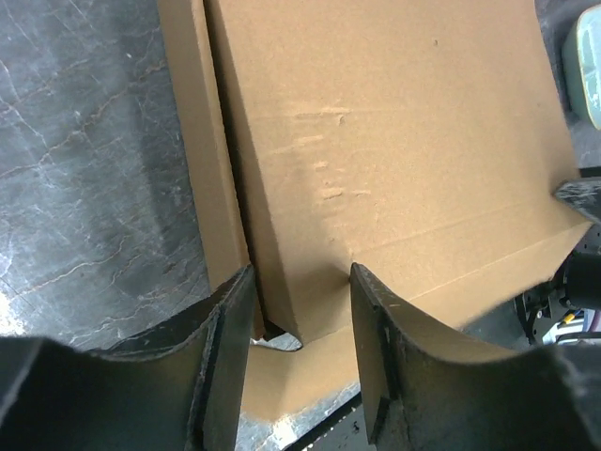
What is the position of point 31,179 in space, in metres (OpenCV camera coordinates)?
(-0.124, -0.021, 0.165)

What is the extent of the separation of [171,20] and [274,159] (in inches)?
3.68

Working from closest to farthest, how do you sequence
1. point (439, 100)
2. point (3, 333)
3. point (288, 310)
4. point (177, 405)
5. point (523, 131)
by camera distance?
point (177, 405), point (288, 310), point (3, 333), point (439, 100), point (523, 131)

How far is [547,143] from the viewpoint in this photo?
0.25 metres

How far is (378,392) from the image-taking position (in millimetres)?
91

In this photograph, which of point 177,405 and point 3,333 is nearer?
point 177,405

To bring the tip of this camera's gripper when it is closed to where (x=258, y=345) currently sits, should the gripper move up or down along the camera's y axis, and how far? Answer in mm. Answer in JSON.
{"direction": "down", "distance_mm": 30}

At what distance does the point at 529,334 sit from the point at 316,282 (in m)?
0.36

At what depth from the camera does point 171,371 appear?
0.193 ft

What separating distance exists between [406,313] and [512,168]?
0.18 metres

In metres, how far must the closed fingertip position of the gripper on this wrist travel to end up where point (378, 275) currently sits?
0.04

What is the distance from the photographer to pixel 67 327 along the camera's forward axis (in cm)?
17.4

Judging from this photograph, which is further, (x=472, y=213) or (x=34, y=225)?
(x=472, y=213)

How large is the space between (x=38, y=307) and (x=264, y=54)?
0.501ft

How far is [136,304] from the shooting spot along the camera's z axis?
0.624ft

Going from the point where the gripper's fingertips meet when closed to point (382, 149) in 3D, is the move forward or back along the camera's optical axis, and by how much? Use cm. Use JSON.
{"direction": "forward", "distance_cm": 2.6}

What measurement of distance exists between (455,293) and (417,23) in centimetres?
14.8

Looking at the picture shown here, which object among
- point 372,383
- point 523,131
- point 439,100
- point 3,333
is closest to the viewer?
point 372,383

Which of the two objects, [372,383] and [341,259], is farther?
[341,259]

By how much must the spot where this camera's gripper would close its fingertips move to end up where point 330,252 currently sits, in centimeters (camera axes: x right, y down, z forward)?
(1.2, -0.8, 0.3)

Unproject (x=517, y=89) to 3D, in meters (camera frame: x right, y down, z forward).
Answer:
(0.141, -0.091, 0.242)

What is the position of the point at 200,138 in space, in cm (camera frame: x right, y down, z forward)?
(-4.8, -4.0, 16.7)

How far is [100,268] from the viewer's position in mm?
181

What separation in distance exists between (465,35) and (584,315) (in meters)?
0.41

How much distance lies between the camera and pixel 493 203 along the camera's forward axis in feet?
0.70

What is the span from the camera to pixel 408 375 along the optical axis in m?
0.07

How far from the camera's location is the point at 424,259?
0.18m
